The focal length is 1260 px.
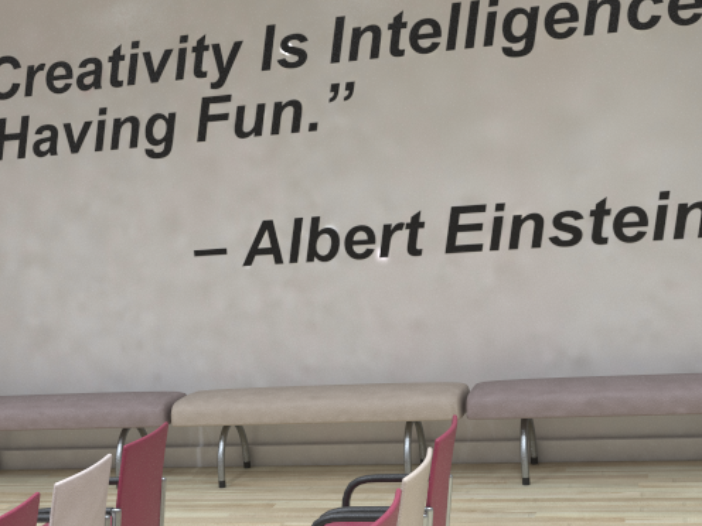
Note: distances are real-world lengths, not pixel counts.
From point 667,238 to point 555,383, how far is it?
3.66 ft

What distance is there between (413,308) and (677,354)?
5.27 ft

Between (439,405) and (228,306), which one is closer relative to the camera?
(439,405)

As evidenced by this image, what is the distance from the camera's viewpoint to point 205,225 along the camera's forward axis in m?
8.27

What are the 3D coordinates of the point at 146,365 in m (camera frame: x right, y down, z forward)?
(-1.38, 0.69, 8.46)

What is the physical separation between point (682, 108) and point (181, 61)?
3.19 m

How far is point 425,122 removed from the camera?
25.8 feet

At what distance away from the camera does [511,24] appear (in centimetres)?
768

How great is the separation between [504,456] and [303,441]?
4.30 ft

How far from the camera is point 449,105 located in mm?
7817

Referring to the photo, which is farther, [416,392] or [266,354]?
[266,354]

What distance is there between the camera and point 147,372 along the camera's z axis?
847cm

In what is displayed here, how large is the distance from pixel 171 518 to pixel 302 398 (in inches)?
42.6

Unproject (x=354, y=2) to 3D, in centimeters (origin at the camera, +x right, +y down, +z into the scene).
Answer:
(2, -166, 790)

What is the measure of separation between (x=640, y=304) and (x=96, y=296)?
3571mm

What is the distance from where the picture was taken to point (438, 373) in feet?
26.2

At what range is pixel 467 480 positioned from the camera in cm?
753

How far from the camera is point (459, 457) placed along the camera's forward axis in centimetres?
795

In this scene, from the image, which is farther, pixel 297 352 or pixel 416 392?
pixel 297 352

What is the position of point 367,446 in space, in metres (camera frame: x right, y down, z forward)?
(0.10, 1.17, 8.09)

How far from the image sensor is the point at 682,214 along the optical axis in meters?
7.55
